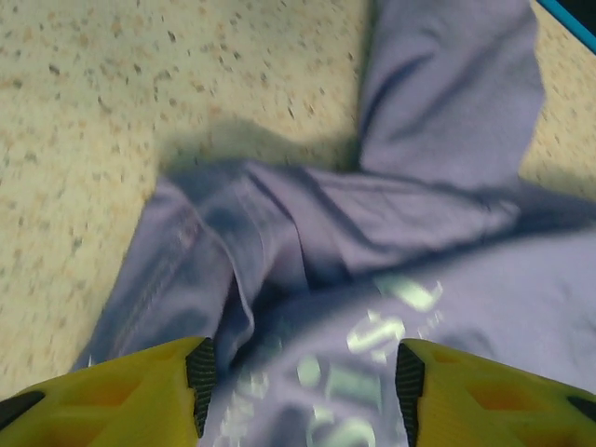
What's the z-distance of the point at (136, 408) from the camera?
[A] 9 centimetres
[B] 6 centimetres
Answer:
[B]
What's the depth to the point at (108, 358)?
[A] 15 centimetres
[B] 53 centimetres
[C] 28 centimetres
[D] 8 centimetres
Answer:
[A]
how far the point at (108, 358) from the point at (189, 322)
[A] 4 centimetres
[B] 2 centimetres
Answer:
[A]
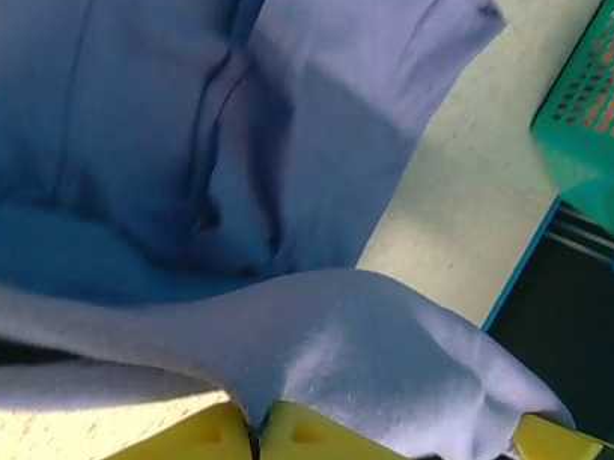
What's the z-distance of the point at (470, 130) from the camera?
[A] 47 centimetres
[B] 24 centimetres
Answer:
[A]
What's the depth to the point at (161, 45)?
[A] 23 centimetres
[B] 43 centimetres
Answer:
[A]
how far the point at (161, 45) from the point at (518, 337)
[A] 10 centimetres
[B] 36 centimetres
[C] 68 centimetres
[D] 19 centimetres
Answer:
[C]
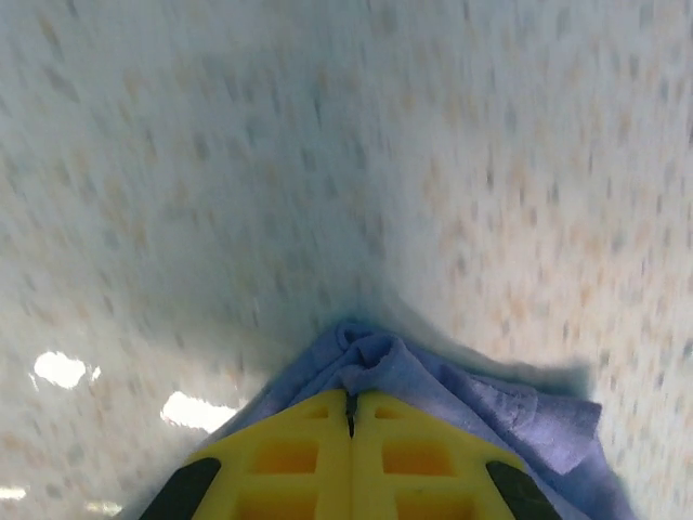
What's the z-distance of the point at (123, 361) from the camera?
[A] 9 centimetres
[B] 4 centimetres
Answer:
[A]
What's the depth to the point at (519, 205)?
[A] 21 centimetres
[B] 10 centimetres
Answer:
[B]
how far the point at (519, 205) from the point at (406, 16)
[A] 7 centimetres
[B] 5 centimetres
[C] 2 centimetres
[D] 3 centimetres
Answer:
[B]
